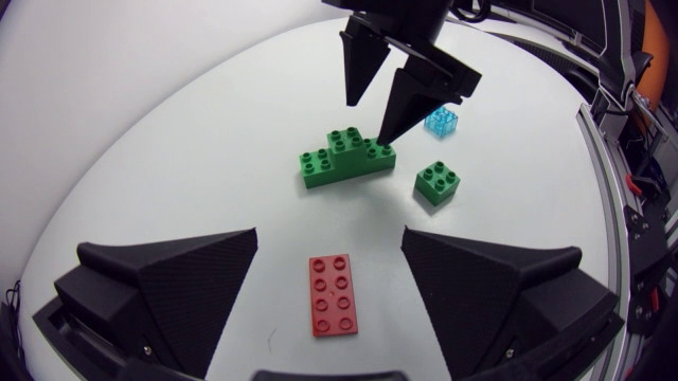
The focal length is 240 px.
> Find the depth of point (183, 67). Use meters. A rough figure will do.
Close to 0.50 meters.
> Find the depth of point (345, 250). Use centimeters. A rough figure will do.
Maybe 19 centimeters.
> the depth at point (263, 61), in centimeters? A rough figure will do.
That's 52 centimeters.
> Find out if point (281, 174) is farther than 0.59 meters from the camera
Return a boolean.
false
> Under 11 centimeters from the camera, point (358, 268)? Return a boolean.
false
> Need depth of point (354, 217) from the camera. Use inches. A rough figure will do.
Roughly 8 inches.
